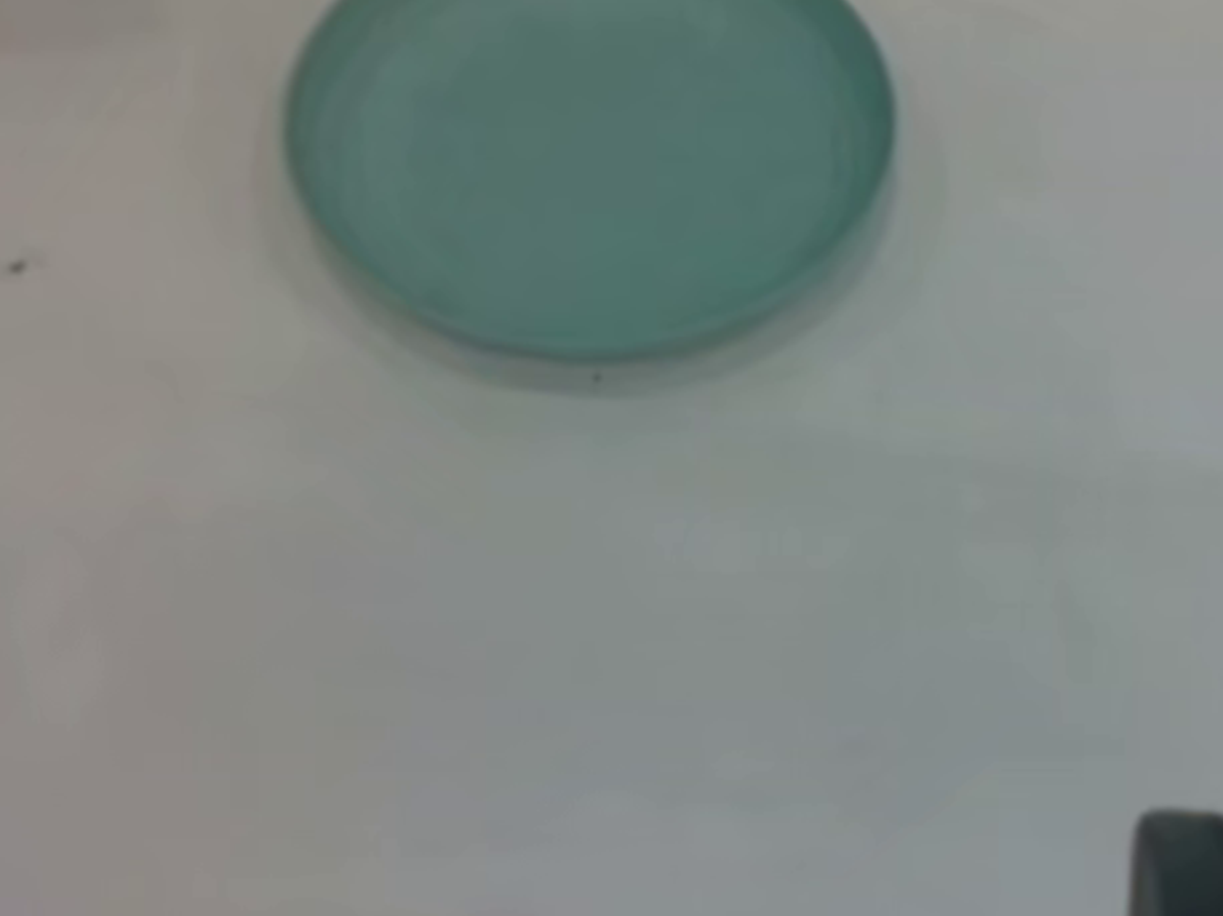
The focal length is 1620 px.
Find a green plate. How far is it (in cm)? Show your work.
Pixel: (591, 124)
Opposite edges: (284, 133), (893, 133)
Size in pixels = 893 - 284 = 609 px
Physical size ≈ 20.2 cm
Distance from the camera = focal length · physical size / size in pixels = 1620 · 20.2 / 609 = 53.7 cm
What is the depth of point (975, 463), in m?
0.507
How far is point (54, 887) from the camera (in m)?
0.428
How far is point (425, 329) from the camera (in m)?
0.520
